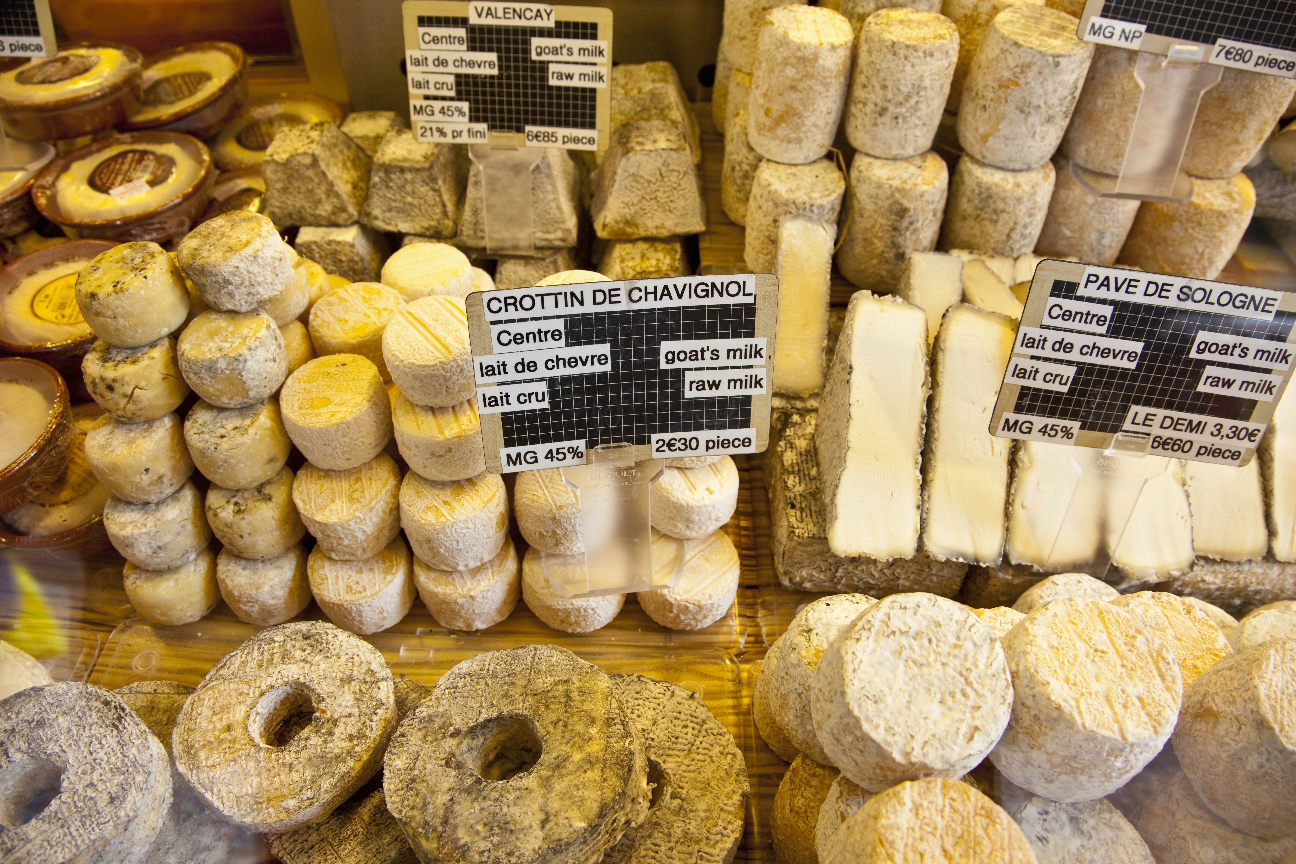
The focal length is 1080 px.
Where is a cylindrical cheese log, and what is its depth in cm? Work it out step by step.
Location: (1086, 698)
Opposite edges: (1055, 799), (1112, 605)
Span in the image = sqrt((1112 - 1055)**2 + (799 - 605)**2) = 202 px
Physical span ~ 7.8 cm
Distance = focal length * physical span / span in the image = 1080 * 7.8 / 202 = 41.7 cm
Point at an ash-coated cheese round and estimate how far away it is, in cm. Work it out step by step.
Location: (288, 727)
Opposite edges: (197, 789), (381, 654)
Span in the image = sqrt((381 - 197)**2 + (789 - 654)**2) = 228 px
Physical span ~ 9.8 cm
Distance = focal length * physical span / span in the image = 1080 * 9.8 / 228 = 46.4 cm
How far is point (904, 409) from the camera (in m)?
0.60
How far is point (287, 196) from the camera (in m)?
0.70
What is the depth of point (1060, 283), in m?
0.48
